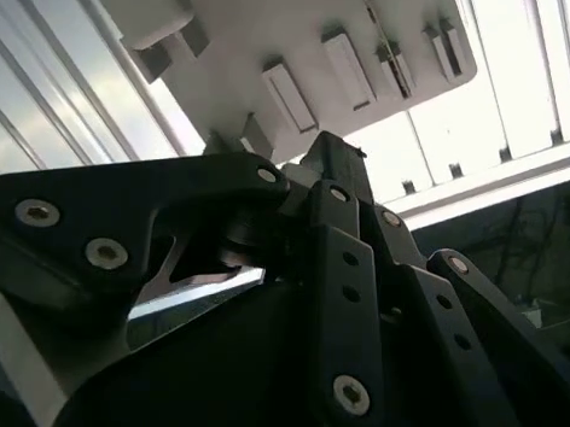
Input: What's the camera depth reading for the plate near 280,7, in millimeters? Number only.
Output: 311
Input: Please give distance of point 27,209 from the plate near 280,7. (Unit: millimeters) Number only.
Output: 274
Input: How far are point 458,357 and point 81,235 from each other, in millimeters? Number only.
Output: 65
Input: What's the range from the camera to point 553,22, in millimeters? Number only.
Output: 310
Input: Tell me how far into the scene point 266,287 sits, measured from the camera. (Unit: millimeters) Number only.
Output: 90
